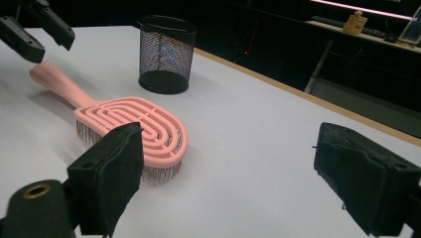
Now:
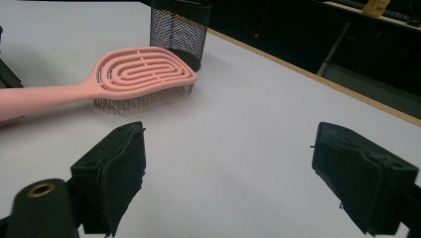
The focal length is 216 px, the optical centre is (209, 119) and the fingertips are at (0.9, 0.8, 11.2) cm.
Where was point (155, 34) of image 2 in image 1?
[145, 55]
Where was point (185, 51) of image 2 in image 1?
[173, 71]
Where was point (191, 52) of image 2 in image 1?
[178, 72]
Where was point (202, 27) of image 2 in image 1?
[189, 48]
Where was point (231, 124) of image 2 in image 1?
[217, 140]
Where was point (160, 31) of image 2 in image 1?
[149, 52]
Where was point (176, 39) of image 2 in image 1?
[164, 60]
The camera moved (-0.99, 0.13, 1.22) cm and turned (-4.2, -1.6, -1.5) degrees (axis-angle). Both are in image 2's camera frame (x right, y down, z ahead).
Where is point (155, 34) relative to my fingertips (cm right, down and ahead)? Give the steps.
In image 1: (145, 55)
Lens distortion: small
With the camera's turn undone = (145, 55) rotated by (4.2, 1.6, 1.5) degrees = (152, 36)
Parallax in x = 152 - 155 = -3 px, too small to triangulate
Estimated depth: about 29.5 cm
Right of the camera: about -7.4 cm
Down from the camera: about -11.8 cm
From the fingertips = (right, down, depth) - fingertips = (-7.4, -11.8, 29.5) - (0.9, 0.8, 11.2) = (-8.3, -12.6, 18.3) cm
Is that point where the fingertips would close? no
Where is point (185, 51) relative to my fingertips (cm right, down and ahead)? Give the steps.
In image 1: (173, 71)
Lens distortion: small
With the camera's turn undone = (173, 71) rotated by (4.2, 1.6, 1.5) degrees = (180, 53)
Parallax in x = 180 - 185 = -5 px, too small to triangulate
Estimated depth: about 30.2 cm
Right of the camera = (x - centre x) * depth / focal length = (185 - 209) * 30.2 / 216 = -3.4 cm
Down from the camera = (y - centre y) * depth / focal length = (51 - 119) * 30.2 / 216 = -9.5 cm
From the fingertips = (right, down, depth) - fingertips = (-3.4, -9.5, 30.2) - (0.9, 0.8, 11.2) = (-4.3, -10.3, 19.0) cm
Is that point where the fingertips would close? no
